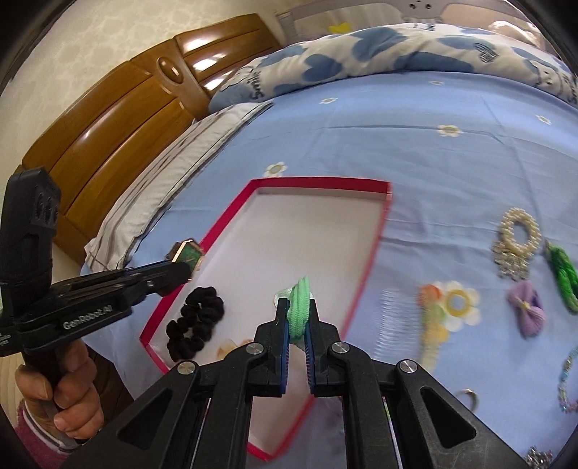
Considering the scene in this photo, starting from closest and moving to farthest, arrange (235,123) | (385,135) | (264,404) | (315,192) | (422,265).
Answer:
1. (264,404)
2. (422,265)
3. (315,192)
4. (385,135)
5. (235,123)

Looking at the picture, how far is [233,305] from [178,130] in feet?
3.053

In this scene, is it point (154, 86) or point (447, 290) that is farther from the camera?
point (154, 86)

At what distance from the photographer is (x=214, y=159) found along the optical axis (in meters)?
0.544

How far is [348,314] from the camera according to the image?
17.2 cm

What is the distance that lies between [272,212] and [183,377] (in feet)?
0.870

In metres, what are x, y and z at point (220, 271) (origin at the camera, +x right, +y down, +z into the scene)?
(-0.094, 0.030, 0.271)

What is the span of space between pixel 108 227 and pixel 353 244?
2.073 feet

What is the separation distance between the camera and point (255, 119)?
2.047ft

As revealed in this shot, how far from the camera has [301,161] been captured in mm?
359

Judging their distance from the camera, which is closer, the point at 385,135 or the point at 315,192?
the point at 315,192

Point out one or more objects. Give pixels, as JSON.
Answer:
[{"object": "green braided band", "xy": [563, 277]}, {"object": "ring", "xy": [467, 397]}, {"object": "green hair tie", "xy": [301, 299]}, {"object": "beaded bracelet", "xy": [567, 378]}, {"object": "pearl bracelet", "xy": [518, 235]}, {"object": "purple bow", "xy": [527, 312]}]

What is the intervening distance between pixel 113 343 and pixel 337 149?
1.689 feet

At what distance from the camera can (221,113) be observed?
0.617m

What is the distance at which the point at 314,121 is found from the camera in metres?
0.445

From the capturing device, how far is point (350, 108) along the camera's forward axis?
0.429 meters

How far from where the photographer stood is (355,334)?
168 mm

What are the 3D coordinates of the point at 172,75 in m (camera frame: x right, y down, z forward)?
(-0.571, -0.814, 0.689)
